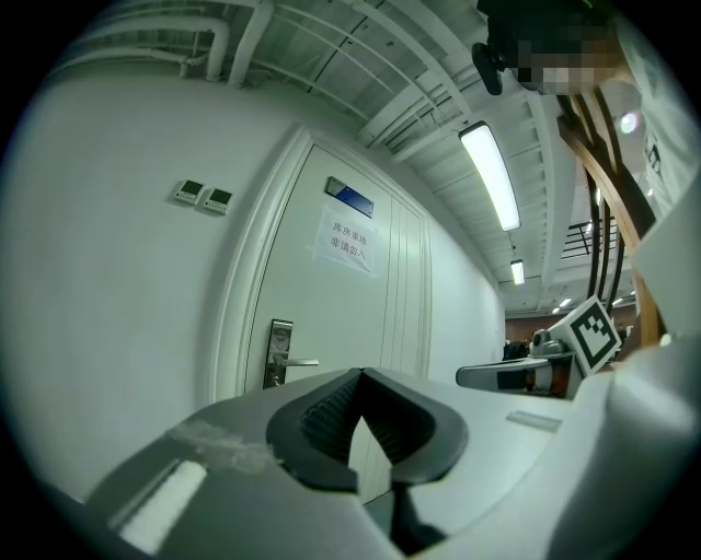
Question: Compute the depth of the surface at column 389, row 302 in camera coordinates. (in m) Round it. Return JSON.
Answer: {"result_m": 0.81}

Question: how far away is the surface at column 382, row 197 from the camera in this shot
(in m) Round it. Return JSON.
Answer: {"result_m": 0.91}

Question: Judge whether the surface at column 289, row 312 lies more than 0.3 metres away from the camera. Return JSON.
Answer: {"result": true}

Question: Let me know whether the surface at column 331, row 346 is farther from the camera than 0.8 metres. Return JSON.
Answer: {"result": false}

